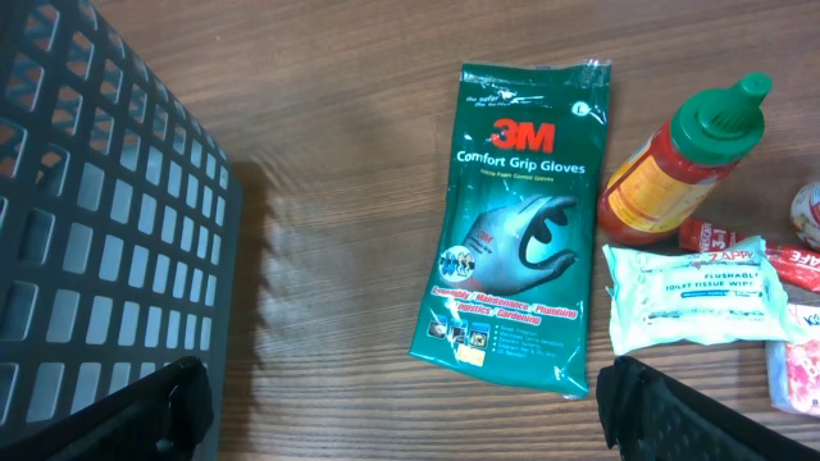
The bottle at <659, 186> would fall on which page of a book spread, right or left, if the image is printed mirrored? Left
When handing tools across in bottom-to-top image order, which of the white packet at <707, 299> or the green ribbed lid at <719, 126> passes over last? The green ribbed lid
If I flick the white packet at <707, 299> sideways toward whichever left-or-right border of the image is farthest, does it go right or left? Left
